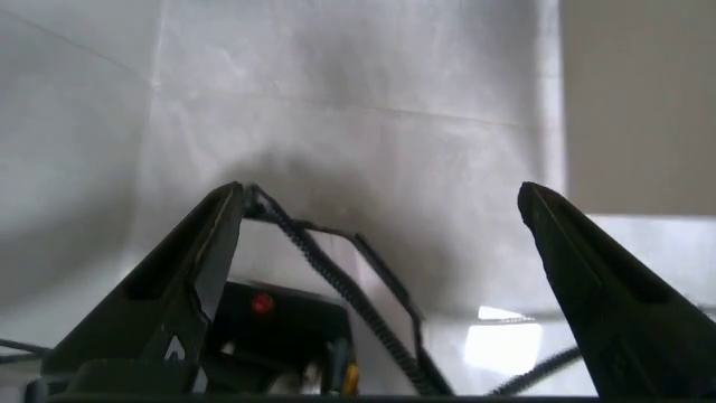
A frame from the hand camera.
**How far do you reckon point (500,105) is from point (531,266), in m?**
0.300m

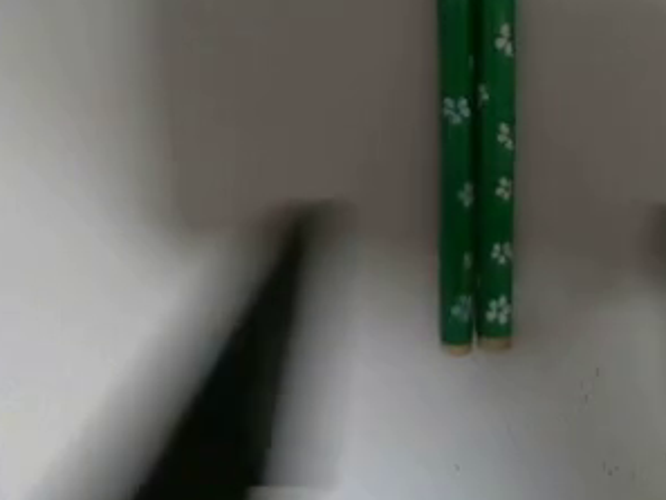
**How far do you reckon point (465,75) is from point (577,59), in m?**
0.022m

